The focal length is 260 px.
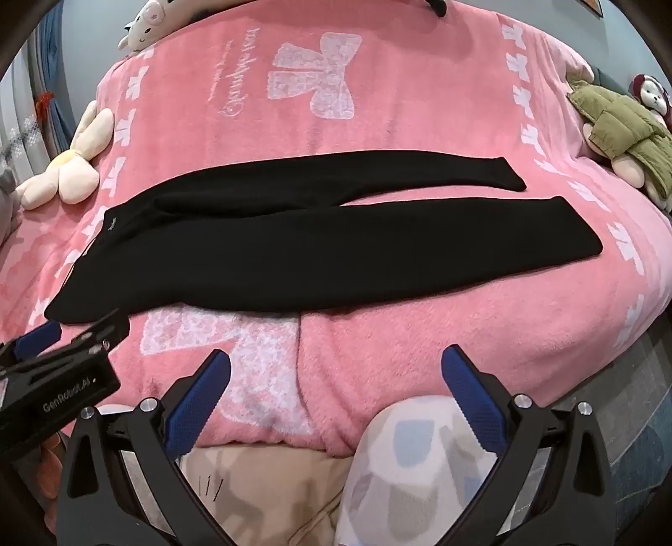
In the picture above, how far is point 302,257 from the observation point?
27.9cm

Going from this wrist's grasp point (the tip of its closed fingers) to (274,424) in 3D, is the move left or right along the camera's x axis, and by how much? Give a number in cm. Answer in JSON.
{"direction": "left", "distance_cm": 5.5}

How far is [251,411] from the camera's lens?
0.711ft

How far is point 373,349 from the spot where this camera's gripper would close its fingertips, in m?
0.128

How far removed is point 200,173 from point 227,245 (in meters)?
0.256

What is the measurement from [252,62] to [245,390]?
72.4 centimetres

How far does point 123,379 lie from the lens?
0.797 ft

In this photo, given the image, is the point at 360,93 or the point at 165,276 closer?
the point at 165,276

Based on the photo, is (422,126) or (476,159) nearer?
(476,159)

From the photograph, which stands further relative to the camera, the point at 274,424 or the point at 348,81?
the point at 348,81

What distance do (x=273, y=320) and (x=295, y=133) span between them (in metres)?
0.452

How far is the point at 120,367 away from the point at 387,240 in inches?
15.19

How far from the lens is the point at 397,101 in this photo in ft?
1.642

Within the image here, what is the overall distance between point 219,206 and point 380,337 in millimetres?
320

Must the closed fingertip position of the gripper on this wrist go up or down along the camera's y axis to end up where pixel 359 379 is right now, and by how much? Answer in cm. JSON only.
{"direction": "down", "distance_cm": 6.2}

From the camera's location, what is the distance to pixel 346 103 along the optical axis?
0.514 meters

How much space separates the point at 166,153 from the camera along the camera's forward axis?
49.6cm

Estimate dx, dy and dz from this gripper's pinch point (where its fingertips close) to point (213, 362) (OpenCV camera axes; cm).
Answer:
(-4.9, -0.2, -3.7)

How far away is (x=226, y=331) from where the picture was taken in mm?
252

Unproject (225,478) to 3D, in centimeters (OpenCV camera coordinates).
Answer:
(-10.4, 19.8, 17.8)

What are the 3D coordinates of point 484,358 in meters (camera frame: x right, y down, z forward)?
(0.151, 0.080, 0.213)

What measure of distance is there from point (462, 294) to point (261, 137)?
52.6cm

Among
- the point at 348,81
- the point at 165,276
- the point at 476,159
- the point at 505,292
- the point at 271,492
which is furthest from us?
the point at 348,81

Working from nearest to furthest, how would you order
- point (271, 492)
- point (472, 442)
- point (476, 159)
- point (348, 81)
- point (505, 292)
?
point (472, 442), point (271, 492), point (505, 292), point (476, 159), point (348, 81)

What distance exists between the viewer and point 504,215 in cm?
27.7

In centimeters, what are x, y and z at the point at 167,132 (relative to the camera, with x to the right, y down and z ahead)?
(-43.2, -37.6, 49.3)

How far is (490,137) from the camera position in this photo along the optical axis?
19.44 inches
